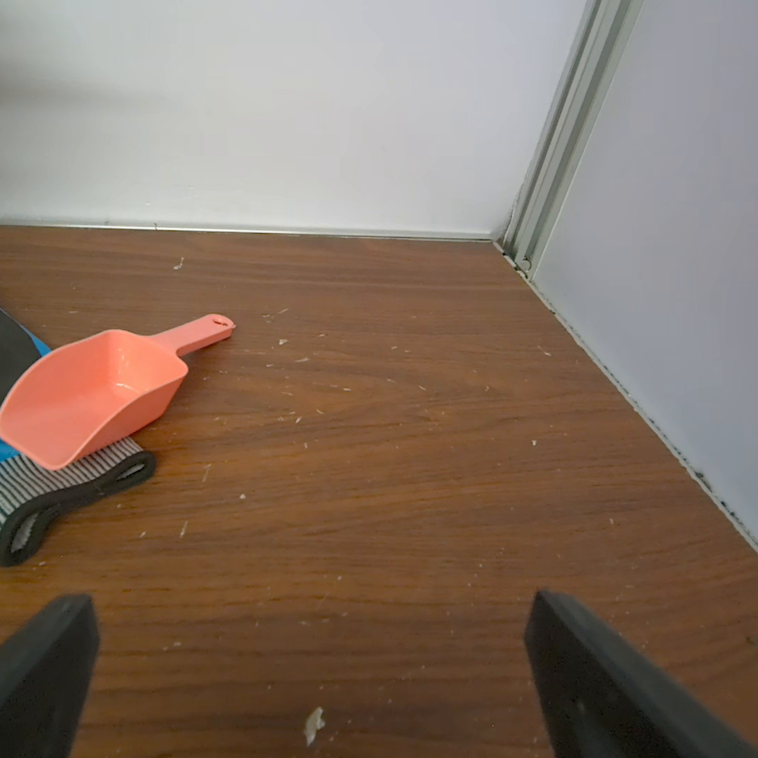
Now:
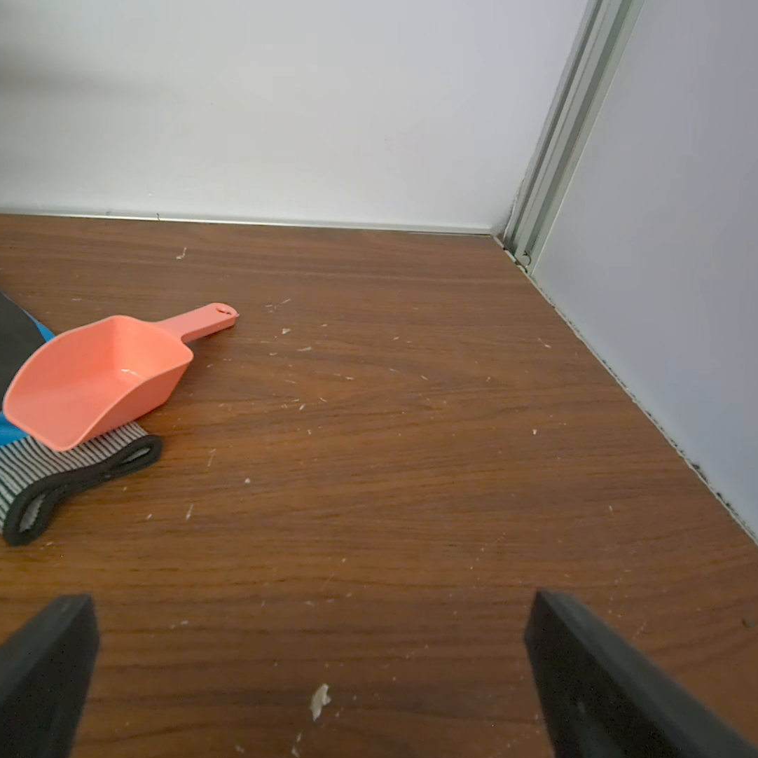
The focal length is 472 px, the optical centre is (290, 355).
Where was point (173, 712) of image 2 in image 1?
[164, 738]
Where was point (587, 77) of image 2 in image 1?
[585, 81]
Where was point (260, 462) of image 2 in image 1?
[256, 477]
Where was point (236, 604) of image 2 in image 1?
[230, 624]
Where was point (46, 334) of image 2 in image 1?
[42, 348]
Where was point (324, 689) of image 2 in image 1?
[318, 713]
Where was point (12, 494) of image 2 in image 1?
[5, 513]
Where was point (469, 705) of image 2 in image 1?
[466, 729]
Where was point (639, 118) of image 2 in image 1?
[638, 121]
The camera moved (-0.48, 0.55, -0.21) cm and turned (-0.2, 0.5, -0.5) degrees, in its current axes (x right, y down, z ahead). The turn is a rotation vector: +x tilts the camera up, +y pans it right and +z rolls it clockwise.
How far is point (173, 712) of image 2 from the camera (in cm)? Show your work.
Match in image 1: (164, 738)
Lens distortion: small, but non-square pixels can throw off triangulation
Depth ≈ 16.1 cm
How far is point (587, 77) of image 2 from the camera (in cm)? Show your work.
Match in image 1: (585, 81)
Lens distortion: small, but non-square pixels can throw off triangulation
Depth ≈ 43.0 cm
